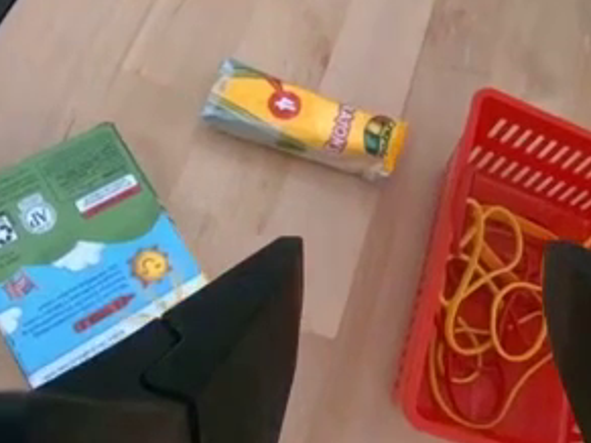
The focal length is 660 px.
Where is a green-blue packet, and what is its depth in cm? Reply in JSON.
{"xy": [66, 248], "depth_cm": 25.2}
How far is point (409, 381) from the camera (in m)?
0.245
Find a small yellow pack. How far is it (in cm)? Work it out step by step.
Location: (303, 116)
Edge pixels: (212, 89), (399, 157)
Size in the image = sqrt((399 - 212)^2 + (157 - 89)^2) = 199 px
Actual size: about 9.3 cm
Distance from the camera = focal length * actual size / size in the image = 660 * 9.3 / 199 = 30.8 cm
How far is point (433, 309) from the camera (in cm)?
25.9
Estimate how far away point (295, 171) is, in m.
0.324
